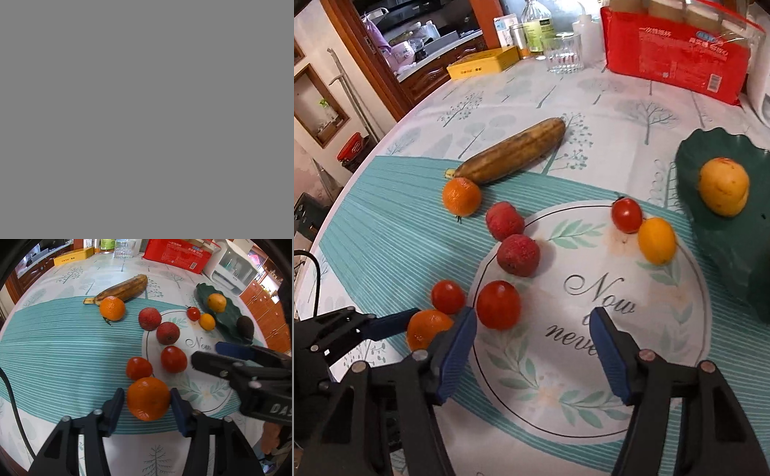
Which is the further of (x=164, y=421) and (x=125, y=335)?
(x=125, y=335)

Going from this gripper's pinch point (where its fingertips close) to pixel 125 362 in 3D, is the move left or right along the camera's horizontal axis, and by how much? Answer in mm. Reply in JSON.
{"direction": "left", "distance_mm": 26}

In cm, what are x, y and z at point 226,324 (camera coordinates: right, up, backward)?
(21.8, 10.4, -23.1)

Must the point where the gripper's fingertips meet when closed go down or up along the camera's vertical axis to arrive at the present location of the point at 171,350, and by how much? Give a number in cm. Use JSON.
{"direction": "up", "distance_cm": 5.0}

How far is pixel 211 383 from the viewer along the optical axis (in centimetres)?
16.1

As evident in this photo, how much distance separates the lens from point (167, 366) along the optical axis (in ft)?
0.440

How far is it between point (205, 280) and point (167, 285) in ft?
1.002

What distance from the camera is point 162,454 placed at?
108 mm

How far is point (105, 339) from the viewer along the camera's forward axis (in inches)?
5.87

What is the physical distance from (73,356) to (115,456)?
0.142 m

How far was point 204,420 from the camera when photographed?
0.212 ft

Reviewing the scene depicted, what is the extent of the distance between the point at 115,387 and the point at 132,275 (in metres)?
0.285

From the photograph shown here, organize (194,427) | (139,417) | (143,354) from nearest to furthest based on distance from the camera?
(194,427)
(139,417)
(143,354)

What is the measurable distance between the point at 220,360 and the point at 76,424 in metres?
0.121

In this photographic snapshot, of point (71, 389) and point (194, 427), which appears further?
point (71, 389)

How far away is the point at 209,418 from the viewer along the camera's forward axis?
0.069m

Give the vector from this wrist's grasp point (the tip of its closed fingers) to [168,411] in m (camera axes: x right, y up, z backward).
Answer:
(0.030, -0.028, -0.001)

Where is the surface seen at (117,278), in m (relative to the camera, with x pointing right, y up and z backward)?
(-0.071, 0.210, -0.217)

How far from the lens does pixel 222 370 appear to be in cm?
7.1

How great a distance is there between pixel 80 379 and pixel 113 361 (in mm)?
51

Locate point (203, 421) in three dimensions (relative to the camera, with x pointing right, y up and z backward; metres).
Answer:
(0.041, -0.042, -0.064)

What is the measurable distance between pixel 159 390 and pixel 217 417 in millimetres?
130

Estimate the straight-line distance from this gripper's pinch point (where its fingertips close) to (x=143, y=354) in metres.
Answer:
0.052

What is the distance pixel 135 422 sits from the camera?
0.119 metres

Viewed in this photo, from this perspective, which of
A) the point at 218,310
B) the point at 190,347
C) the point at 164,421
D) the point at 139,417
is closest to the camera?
the point at 139,417

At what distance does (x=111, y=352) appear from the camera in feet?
0.476
